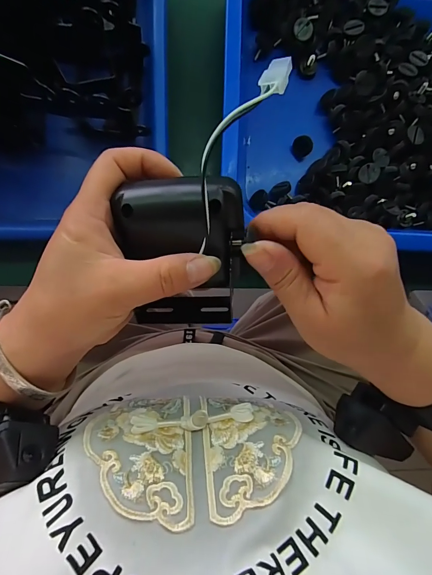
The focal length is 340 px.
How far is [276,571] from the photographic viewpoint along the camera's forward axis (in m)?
0.156

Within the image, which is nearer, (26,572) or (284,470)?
(26,572)

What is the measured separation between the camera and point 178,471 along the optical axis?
0.624ft

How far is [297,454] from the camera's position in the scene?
0.628ft

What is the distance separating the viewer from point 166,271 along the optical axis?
0.170 m

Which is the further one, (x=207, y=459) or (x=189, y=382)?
(x=189, y=382)

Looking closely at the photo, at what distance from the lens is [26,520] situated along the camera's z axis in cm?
15.5

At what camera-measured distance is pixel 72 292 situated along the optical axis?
165 millimetres

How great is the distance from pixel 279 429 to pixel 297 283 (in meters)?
0.094

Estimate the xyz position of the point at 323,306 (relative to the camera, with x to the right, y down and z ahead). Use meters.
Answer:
(0.056, 0.010, 0.174)

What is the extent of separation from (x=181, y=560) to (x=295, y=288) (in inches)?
5.62

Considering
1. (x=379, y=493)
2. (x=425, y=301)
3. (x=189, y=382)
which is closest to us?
(x=379, y=493)

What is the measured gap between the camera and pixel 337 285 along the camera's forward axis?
0.162 metres

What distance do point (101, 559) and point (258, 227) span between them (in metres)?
0.173

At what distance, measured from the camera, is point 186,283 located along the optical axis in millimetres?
176

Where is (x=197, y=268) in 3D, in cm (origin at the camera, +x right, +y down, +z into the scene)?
(-1.0, -1.0, 17.6)

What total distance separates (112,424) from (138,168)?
0.155 m

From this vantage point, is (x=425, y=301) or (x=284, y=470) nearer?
(x=284, y=470)

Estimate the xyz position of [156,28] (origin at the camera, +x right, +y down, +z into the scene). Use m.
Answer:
(-0.045, -0.198, 0.256)

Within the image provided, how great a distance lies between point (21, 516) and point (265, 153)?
290 mm

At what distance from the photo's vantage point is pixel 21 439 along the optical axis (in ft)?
0.597

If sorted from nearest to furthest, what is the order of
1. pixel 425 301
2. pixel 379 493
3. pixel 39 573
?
pixel 39 573 < pixel 379 493 < pixel 425 301
